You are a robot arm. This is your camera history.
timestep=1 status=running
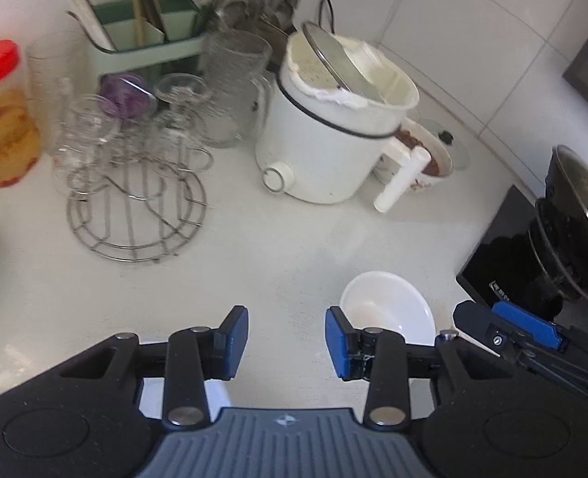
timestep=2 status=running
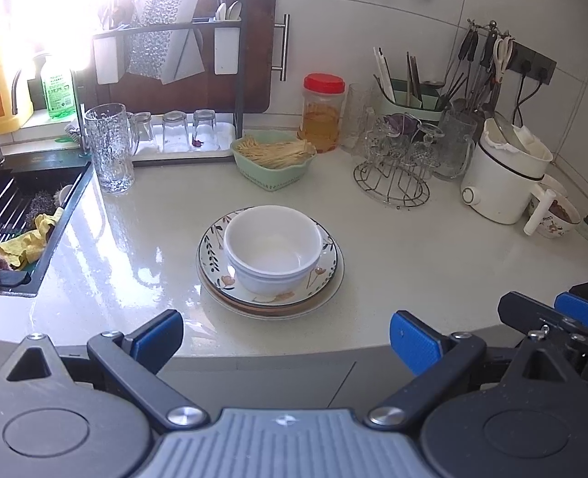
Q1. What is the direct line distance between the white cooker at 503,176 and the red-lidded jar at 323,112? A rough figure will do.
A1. 41 centimetres.

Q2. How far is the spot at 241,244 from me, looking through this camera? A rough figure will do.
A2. 44 centimetres.

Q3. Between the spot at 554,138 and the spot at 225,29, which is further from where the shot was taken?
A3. The spot at 554,138.

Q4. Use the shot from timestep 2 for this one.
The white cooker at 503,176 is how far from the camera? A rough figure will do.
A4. 59 centimetres.

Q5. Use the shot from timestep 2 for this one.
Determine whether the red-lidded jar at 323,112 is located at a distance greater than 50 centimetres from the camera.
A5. Yes.

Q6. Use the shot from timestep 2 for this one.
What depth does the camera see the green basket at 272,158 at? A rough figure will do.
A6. 61 centimetres.

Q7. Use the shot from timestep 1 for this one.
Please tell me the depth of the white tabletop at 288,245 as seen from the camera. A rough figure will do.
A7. 41 centimetres.

